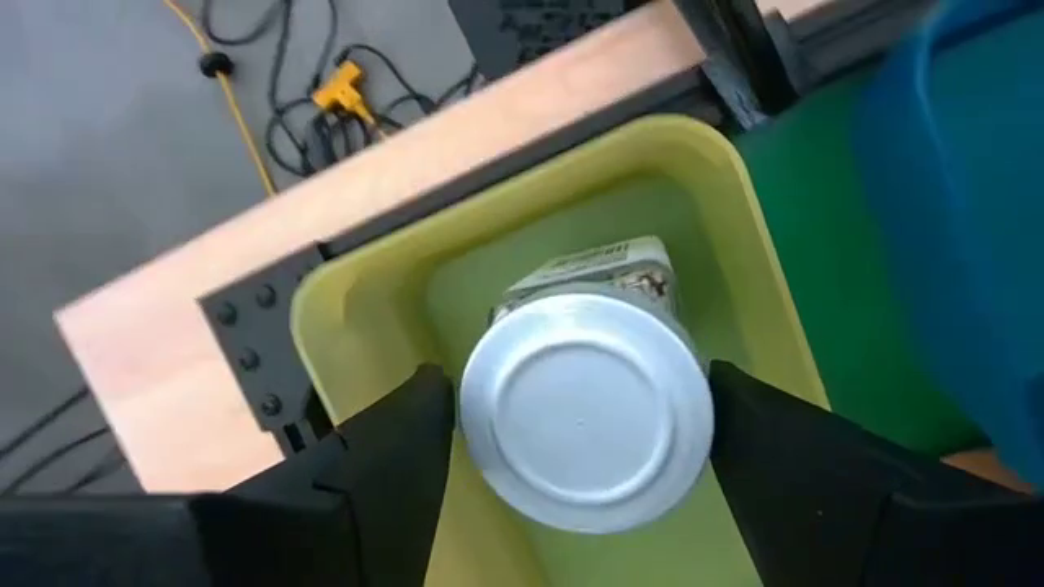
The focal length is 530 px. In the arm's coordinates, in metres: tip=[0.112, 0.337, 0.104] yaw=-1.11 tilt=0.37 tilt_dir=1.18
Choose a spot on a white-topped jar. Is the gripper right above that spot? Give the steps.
White-topped jar: at (589, 413)
Going straight down, the gripper lands at: (575, 391)
Error right in the image ≈ 0.006 m
Error up in the image ≈ 0.003 m
Image right, in the arm's axes = (cos(yaw), sin(yaw)) = (cos(-1.11), sin(-1.11)) = (0.445, -0.896)
Image up, in the arm's axes = (-sin(yaw), cos(yaw)) = (0.896, 0.445)
Move = error right × image right + error up × image up = 0.006 × (0.445, -0.896) + 0.003 × (0.896, 0.445) = (0.005, -0.004) m
Goal = tip + move = (0.112, 0.337) + (0.005, -0.004) = (0.117, 0.333) m
Distance to move = √(0.005² + (-0.004)²) = 0.006 m
Lined up (within 0.02 m)? 0.006 < 0.02, so yes
